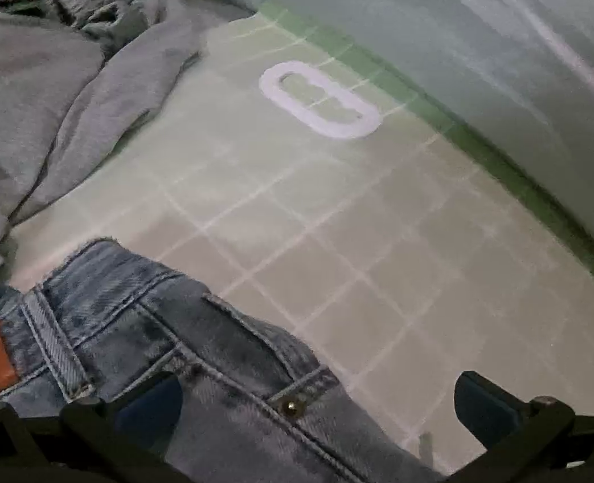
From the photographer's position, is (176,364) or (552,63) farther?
(552,63)

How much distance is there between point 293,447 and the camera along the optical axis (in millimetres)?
133

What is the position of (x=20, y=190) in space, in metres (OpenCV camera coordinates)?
(-0.163, -0.033, 0.211)

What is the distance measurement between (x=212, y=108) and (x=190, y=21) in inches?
4.50

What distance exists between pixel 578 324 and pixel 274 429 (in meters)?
0.223

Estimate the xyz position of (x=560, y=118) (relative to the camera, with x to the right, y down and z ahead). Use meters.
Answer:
(0.168, -0.084, 0.229)

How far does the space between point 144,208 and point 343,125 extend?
0.148 m

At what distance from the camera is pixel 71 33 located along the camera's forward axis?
27.4 cm

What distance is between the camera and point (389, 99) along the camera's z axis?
12.49 inches

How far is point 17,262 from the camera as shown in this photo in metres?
0.198

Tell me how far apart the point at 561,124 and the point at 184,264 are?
9.73 inches

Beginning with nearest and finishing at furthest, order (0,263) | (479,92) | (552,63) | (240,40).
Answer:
(0,263) → (552,63) → (479,92) → (240,40)

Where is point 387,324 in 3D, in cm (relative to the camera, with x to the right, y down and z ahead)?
(4.8, 4.3, 21.7)

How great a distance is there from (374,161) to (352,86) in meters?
0.079

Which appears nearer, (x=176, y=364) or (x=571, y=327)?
(x=176, y=364)

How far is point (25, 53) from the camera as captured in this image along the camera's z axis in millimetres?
237

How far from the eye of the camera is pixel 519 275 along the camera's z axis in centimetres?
25.0

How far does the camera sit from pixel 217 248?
226 mm

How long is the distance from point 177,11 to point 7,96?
176 millimetres

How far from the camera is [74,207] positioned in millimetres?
226

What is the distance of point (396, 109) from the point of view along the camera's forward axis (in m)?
0.313

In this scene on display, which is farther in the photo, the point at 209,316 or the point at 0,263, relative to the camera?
the point at 0,263

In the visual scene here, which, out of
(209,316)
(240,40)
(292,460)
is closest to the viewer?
(292,460)
